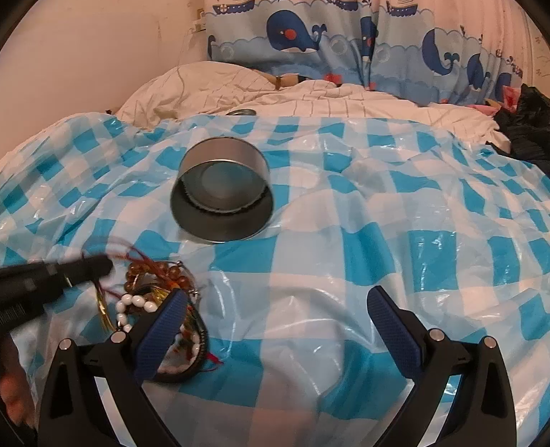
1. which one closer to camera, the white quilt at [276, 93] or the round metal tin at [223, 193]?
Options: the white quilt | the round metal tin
the round metal tin
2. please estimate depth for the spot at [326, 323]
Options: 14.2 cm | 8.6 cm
14.2 cm
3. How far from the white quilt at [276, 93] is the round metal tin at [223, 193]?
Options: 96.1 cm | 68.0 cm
68.0 cm
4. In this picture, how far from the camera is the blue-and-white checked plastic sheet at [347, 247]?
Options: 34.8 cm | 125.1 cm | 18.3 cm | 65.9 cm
18.3 cm
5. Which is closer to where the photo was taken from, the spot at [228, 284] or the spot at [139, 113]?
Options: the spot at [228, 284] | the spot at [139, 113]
the spot at [228, 284]
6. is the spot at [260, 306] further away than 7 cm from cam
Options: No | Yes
Yes
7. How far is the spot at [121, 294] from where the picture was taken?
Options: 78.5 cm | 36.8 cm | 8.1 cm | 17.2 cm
17.2 cm
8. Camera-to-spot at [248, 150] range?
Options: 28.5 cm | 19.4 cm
19.4 cm
